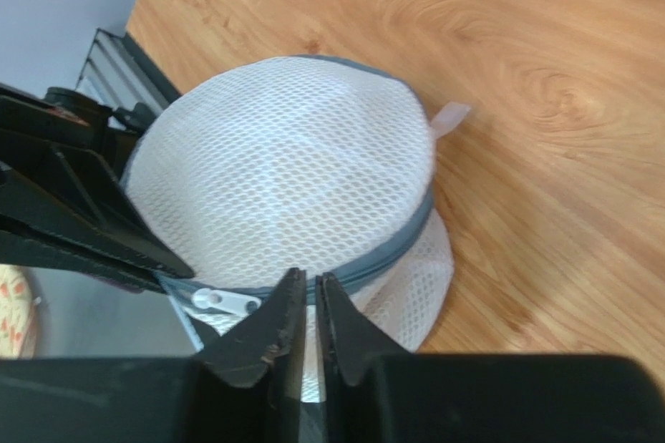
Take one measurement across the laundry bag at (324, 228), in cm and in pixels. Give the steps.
Real size ≈ 18.3 cm
Edge pixels: (135, 151), (449, 280)
Size in pixels = √((449 - 135)² + (280 - 151)²) = 339 px
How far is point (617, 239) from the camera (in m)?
0.22
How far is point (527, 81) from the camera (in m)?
0.25
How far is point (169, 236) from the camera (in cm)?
20.7
